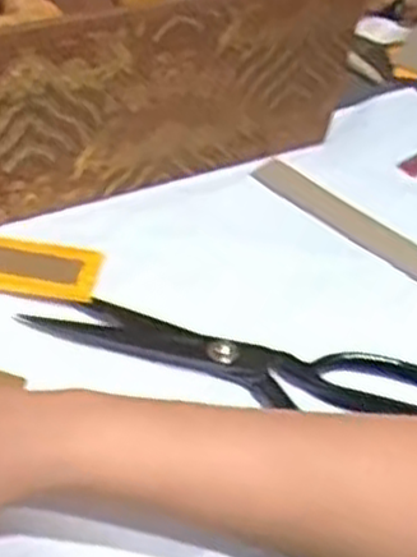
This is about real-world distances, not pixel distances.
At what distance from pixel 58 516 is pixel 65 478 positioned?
64mm

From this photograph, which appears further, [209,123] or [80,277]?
[209,123]

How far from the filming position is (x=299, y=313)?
31.63 inches

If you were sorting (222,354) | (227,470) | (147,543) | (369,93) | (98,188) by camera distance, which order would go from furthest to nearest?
(369,93)
(98,188)
(222,354)
(147,543)
(227,470)

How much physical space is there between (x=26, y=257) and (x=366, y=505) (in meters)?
0.262

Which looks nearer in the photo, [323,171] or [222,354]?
[222,354]

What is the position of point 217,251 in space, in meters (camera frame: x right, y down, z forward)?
(0.007, -0.023, 0.792)

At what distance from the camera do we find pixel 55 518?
438 millimetres

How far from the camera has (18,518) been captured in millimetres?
432

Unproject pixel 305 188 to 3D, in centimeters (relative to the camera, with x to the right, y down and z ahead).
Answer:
(6.6, -6.1, 64.8)

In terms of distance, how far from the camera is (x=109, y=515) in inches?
17.49

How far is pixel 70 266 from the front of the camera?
1.793ft

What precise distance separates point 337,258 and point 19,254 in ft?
0.948

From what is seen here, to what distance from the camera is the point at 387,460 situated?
387 millimetres

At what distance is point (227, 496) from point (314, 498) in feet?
0.118

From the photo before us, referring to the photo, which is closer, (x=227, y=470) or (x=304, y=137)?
(x=227, y=470)

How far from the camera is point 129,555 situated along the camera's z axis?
0.426m

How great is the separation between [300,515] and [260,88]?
322mm

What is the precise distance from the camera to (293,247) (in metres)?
0.755

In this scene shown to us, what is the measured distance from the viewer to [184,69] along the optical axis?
57.3 centimetres

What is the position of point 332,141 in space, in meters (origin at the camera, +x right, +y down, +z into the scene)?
(0.090, -0.101, 0.700)

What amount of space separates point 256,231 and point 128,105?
21.6cm

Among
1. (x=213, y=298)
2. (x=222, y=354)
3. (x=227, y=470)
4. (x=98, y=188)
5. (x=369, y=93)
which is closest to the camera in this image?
(x=227, y=470)
